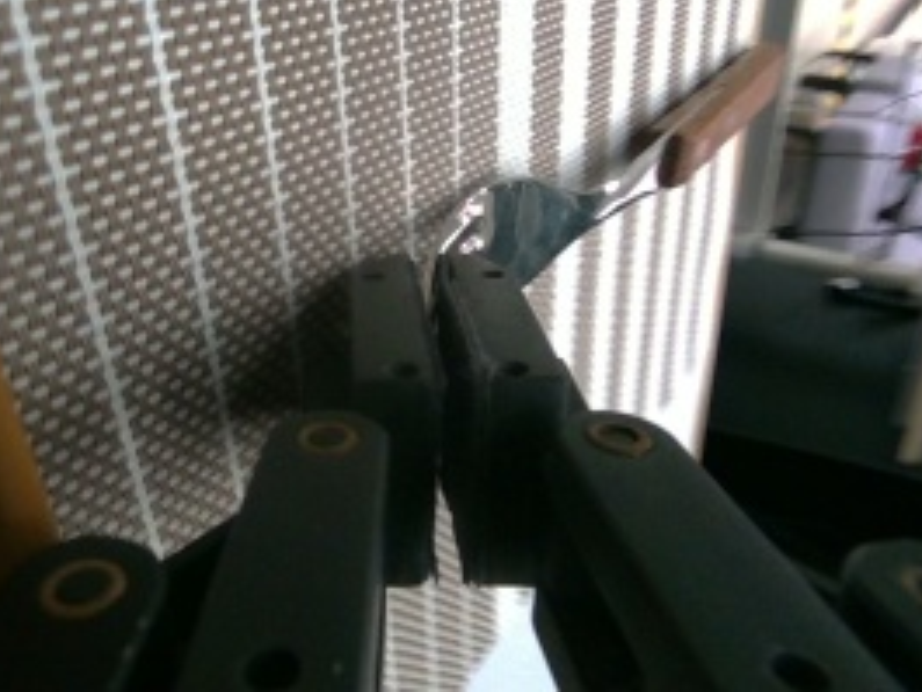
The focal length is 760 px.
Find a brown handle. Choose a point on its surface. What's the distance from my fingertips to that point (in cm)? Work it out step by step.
Where the fingertips would meet: pixel (417, 318), depth ≈ 11.2 cm
Brown handle: pixel (708, 119), depth ≈ 17.1 cm
Forward = object depth - fingertip depth = 17.1 - 11.2 = 5.9 cm
Right of the fingertips ≈ 7.1 cm
Down from the fingertips ≈ -4.1 cm
Distance = √(forward² + right² + down²) = √(5.9² + 7.1² + (-4.1)²) = 10.1 cm
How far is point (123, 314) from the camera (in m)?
0.073
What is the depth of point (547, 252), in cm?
13.5
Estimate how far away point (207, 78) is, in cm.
7.2
